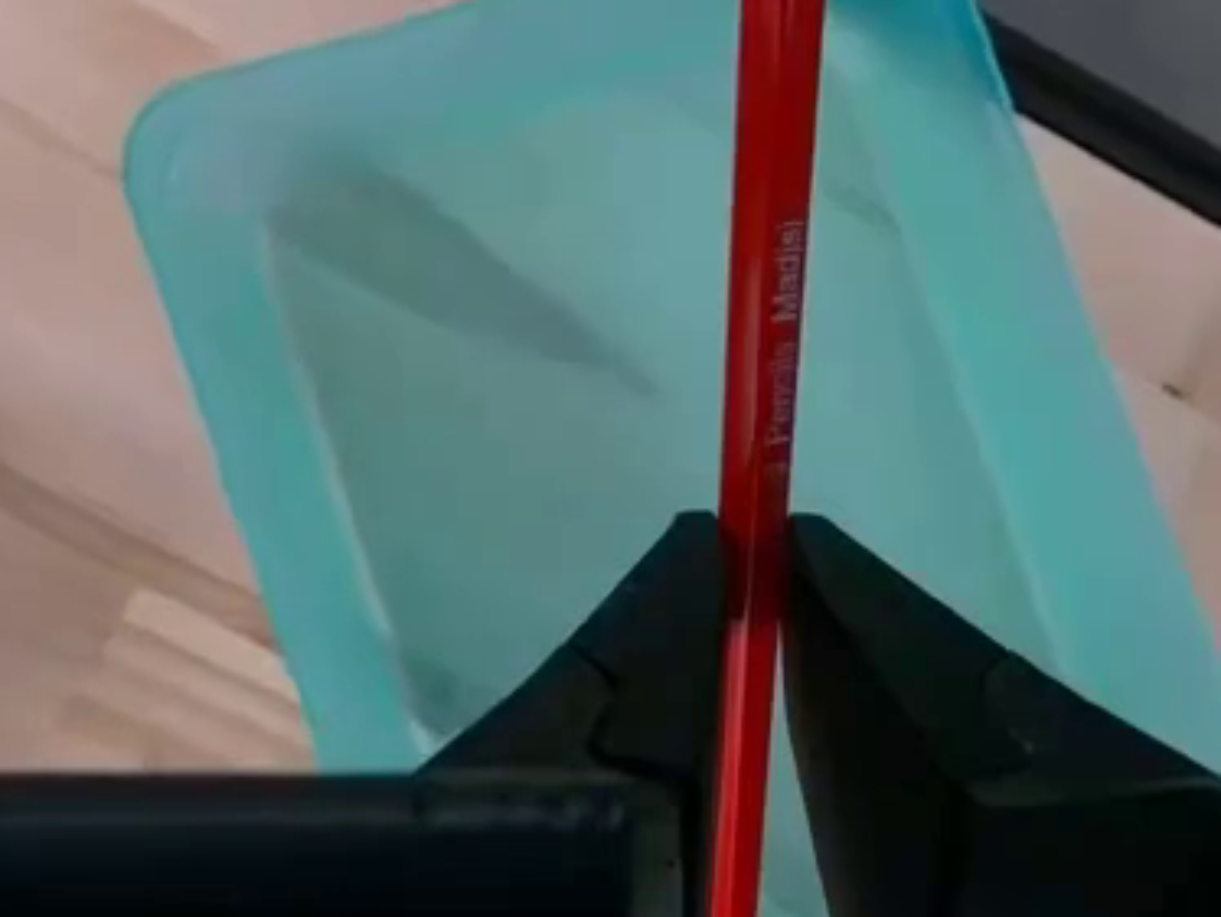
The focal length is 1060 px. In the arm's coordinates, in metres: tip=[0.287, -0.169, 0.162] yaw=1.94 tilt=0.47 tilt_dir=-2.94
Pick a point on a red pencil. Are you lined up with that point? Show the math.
Red pencil: at (762, 279)
Where the gripper would land: (660, 528)
Error right in the image ~ -0.004 m
Error up in the image ~ 0.026 m
Image right, in the arm's axes = (cos(yaw), sin(yaw)) = (cos(1.94), sin(1.94)) = (-0.361, 0.933)
Image up, in the arm's axes = (-sin(yaw), cos(yaw)) = (-0.933, -0.361)
Move = error right * image right + error up * image up = -0.004 * (-0.361, 0.933) + 0.026 * (-0.933, -0.361) = (-0.023, -0.013) m
Target = tip + move = (0.287, -0.169) + (-0.023, -0.013) = (0.264, -0.182) m
Length of the move = sqrt((-0.023)**2 + (-0.013)**2) = 0.026 m
Lined up (within 0.02 m)? 0.026 >= 0.02, so no
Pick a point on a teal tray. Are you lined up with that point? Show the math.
Teal tray: at (569, 347)
Where the gripper would land: (660, 528)
Error right in the image ~ -0.024 m
Error up in the image ~ 0.049 m
Image right, in the arm's axes = (cos(yaw), sin(yaw)) = (cos(1.94), sin(1.94)) = (-0.361, 0.933)
Image up, in the arm's axes = (-sin(yaw), cos(yaw)) = (-0.933, -0.361)
Move = error right * image right + error up * image up = -0.024 * (-0.361, 0.933) + 0.049 * (-0.933, -0.361) = (-0.037, -0.040) m
Target = tip + move = (0.287, -0.169) + (-0.037, -0.040) = (0.250, -0.209) m
Length of the move = sqrt((-0.037)**2 + (-0.040)**2) = 0.054 m
Lined up (within 0.02 m)? 0.054 >= 0.02, so no
